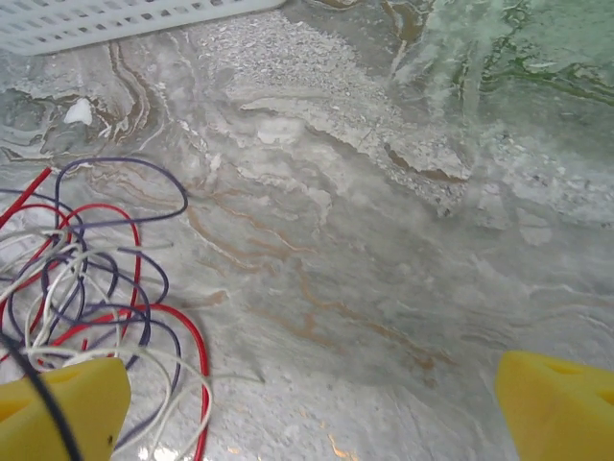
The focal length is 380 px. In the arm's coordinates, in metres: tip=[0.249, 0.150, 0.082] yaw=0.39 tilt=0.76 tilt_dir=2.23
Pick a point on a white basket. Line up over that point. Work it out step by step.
White basket: at (35, 26)
Where the gripper would land: (353, 359)
Offset right in the image ≈ -0.160 m
Offset up in the image ≈ 0.178 m
Image right, in the arm's axes = (cos(yaw), sin(yaw)) = (cos(0.39), sin(0.39)) = (0.925, 0.380)
Image up, in the arm's axes = (-sin(yaw), cos(yaw)) = (-0.380, 0.925)
Move = offset right · image right + offset up · image up = -0.160 · (0.925, 0.380) + 0.178 · (-0.380, 0.925) = (-0.216, 0.104) m
Goal = tip + move = (0.249, 0.150) + (-0.216, 0.104) = (0.033, 0.254) m
Distance to move = √((-0.216)² + 0.104²) = 0.240 m
Already lined up (within 0.02 m)? 0.240 ≥ 0.02, so no
